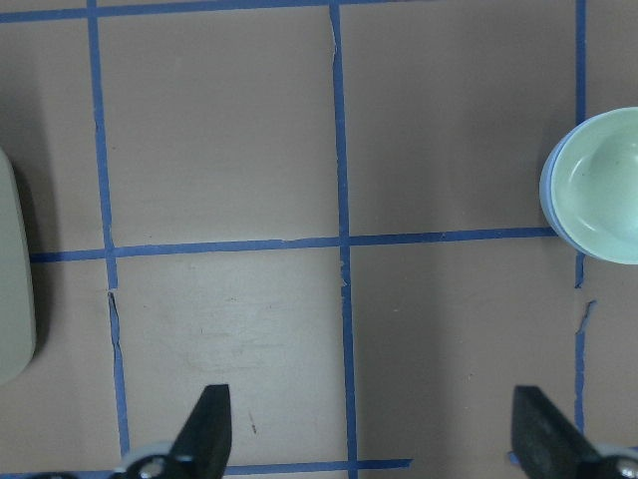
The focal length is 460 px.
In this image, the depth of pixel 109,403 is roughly 49.8 cm.
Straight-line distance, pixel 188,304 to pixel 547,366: 38.4 cm.
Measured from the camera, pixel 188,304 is 48.7 cm away.
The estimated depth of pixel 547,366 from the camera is 48.7 cm.
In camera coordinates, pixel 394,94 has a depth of 46.6 cm.
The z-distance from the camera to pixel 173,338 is 49.0 cm.
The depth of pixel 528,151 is 46.9 cm.
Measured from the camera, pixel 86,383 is 49.6 cm away.
